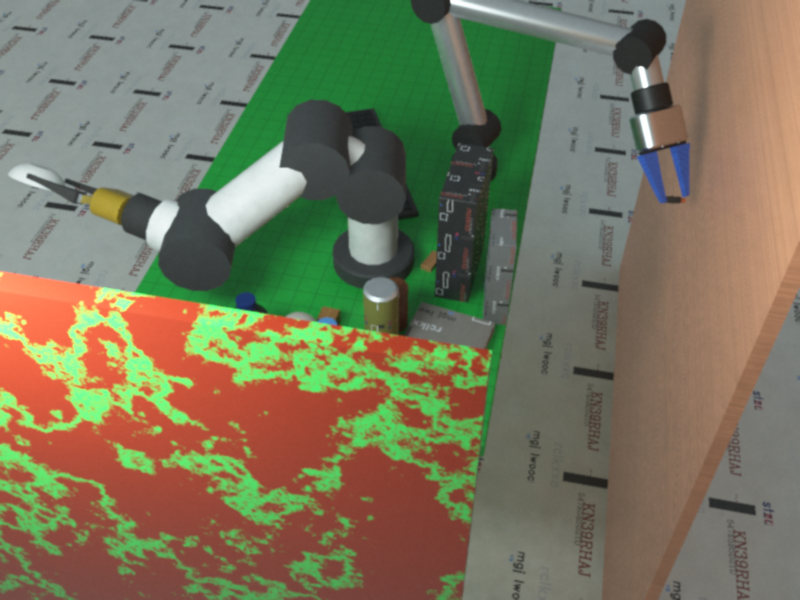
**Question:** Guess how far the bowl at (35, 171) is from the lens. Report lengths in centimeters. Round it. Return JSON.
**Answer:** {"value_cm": 141}

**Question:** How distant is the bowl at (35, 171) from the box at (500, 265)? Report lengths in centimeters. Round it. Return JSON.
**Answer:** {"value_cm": 75}

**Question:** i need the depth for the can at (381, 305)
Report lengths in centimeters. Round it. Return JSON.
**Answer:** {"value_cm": 133}

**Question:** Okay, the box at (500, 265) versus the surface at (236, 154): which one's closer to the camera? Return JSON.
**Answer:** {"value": "box at (500, 265)"}

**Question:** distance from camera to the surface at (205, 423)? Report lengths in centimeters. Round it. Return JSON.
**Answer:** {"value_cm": 76}

